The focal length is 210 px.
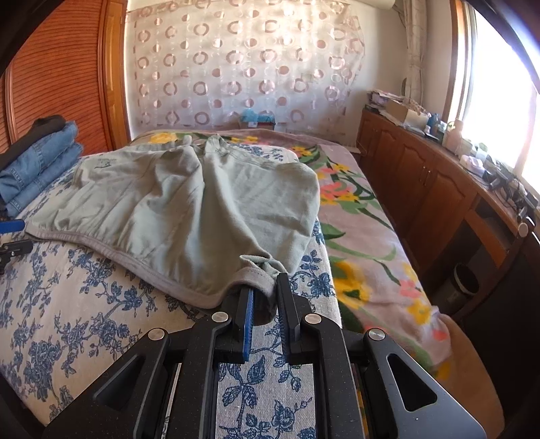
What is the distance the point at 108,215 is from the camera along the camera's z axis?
0.191 metres

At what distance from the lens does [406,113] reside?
1090 millimetres

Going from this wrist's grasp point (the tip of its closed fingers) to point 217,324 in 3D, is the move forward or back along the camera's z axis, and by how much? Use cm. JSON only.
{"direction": "back", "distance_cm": 5.7}

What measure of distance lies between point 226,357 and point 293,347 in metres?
0.024

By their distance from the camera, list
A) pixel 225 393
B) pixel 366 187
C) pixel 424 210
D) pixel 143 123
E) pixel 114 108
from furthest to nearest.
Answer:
1. pixel 143 123
2. pixel 114 108
3. pixel 424 210
4. pixel 366 187
5. pixel 225 393

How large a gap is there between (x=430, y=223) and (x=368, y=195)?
0.515m

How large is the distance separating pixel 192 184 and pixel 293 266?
142 mm

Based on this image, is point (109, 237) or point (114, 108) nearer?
point (109, 237)

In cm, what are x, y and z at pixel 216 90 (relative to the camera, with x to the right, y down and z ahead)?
(-46.1, -126.6, 165.2)

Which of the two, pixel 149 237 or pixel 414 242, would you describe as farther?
pixel 414 242

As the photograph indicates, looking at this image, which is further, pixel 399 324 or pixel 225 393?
pixel 399 324

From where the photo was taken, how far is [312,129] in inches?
73.30

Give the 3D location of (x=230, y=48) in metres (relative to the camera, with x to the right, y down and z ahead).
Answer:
(-0.309, -1.598, 1.373)

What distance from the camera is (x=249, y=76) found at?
1578 mm

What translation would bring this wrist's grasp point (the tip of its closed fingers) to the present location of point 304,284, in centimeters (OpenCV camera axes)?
(3.1, 1.1, 2.8)

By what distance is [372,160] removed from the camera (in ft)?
5.278

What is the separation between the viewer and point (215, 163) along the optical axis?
28.2cm

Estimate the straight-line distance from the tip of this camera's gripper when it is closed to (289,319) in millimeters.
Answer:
54

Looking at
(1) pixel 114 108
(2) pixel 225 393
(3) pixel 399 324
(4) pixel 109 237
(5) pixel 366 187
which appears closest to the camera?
(2) pixel 225 393

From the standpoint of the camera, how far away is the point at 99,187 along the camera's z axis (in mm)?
239

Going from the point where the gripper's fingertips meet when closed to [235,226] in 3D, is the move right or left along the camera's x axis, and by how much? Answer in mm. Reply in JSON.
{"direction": "left", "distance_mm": 25}

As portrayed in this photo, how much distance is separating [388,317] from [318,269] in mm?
373

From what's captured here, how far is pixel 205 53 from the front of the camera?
1.395m

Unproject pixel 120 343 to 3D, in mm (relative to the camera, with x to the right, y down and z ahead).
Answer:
(-102, 85, 102)

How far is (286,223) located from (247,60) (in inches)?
77.07

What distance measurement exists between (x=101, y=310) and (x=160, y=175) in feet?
0.586

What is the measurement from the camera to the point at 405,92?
1.265 meters
